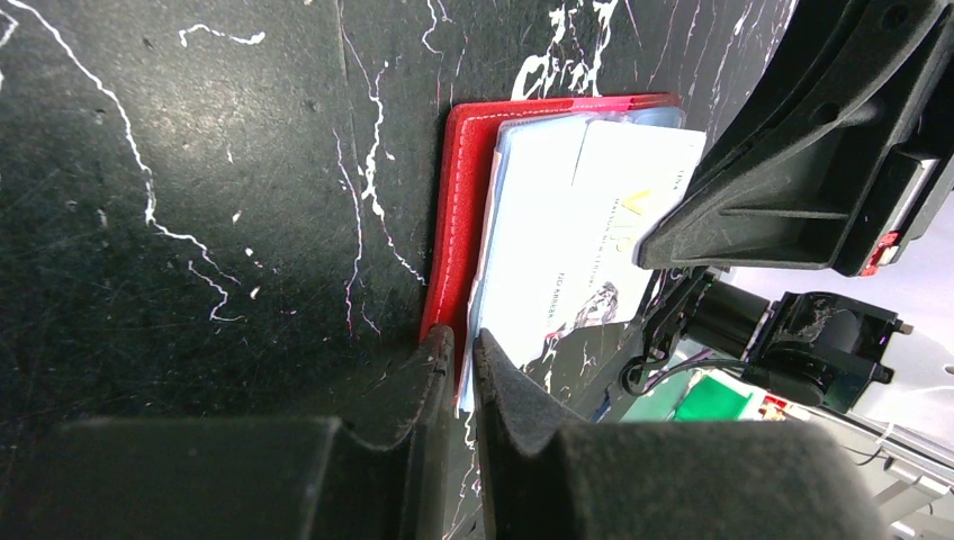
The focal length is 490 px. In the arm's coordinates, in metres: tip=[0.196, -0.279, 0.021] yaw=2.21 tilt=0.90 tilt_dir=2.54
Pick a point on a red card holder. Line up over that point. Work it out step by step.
Red card holder: pixel (450, 215)
Where the gripper would land: (454, 328)
Gap right in the picture ≈ 0.000 m
Gap up in the picture ≈ 0.040 m
Picture right, in the arm's axes = (cos(yaw), sin(yaw)) = (cos(2.21), sin(2.21)) = (-0.597, 0.803)
Picture up, in the arm's axes = (-sin(yaw), cos(yaw)) = (-0.803, -0.597)
Move = gap right · picture right + gap up · picture up = 0.000 · (-0.597, 0.803) + 0.040 · (-0.803, -0.597) = (-0.032, -0.024) m
Goal = tip + move = (0.196, -0.279) + (-0.032, -0.024) = (0.164, -0.303) m
Distance to move = √((-0.032)² + (-0.024)²) = 0.040 m
Lined up before the move (within 0.02 m)? 0.040 ≥ 0.02, so no
